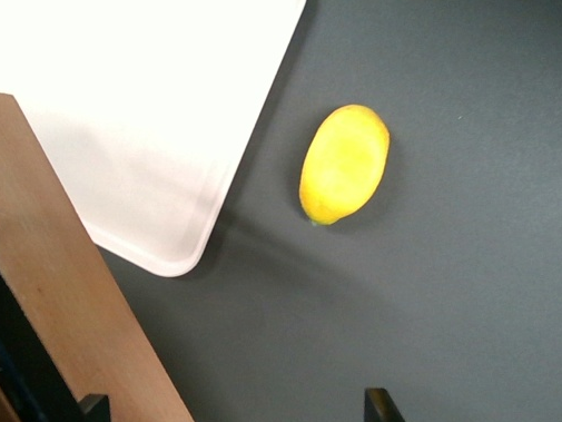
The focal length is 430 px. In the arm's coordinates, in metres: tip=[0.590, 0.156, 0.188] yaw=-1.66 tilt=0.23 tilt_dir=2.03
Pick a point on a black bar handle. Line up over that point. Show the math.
Black bar handle: at (5, 349)
Going straight down, the gripper lands at: (298, 252)
Error right in the picture: about -0.037 m
Error up in the picture: about 0.045 m, ignoring height (the point only appears below the landing spot because of the viewpoint)
Picture right, in the arm's axes = (cos(yaw), sin(yaw)) = (cos(-1.66), sin(-1.66)) = (-0.089, -0.996)
Picture up, in the arm's axes = (-sin(yaw), cos(yaw)) = (0.996, -0.089)
Move = error right * picture right + error up * picture up = -0.037 * (-0.089, -0.996) + 0.045 * (0.996, -0.089) = (0.048, 0.033) m
Target = tip + move = (0.590, 0.156) + (0.048, 0.033) = (0.638, 0.189) m
Distance to move = sqrt(0.048^2 + 0.033^2) = 0.058 m
Lined up already (within 0.02 m)? 0.058 >= 0.02, so no
